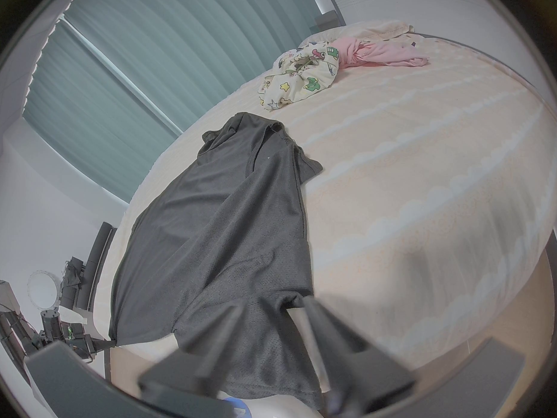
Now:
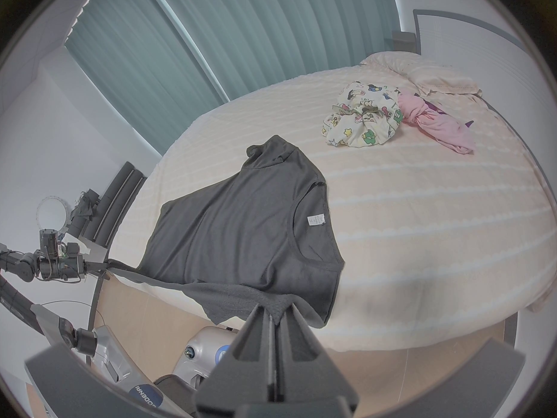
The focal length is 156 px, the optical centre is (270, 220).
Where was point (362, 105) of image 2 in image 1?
[293, 62]
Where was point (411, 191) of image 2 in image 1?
[384, 103]
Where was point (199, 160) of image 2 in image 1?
[153, 190]
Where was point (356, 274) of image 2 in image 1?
[365, 226]
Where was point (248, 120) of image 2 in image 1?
[195, 136]
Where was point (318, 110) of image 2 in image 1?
[258, 96]
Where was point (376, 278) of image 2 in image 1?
[405, 216]
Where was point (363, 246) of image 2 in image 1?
[355, 179]
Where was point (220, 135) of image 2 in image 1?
[172, 160]
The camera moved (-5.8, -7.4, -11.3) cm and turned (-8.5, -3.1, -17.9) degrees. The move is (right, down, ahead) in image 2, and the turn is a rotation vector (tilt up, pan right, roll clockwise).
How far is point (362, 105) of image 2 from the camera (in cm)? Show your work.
Match in image 1: (293, 62)
Lens distortion: too large to triangulate
Estimated depth ≈ 32.7 cm
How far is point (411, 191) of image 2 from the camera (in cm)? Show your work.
Match in image 1: (384, 103)
Lens distortion: too large to triangulate
Estimated depth ≈ 24.1 cm
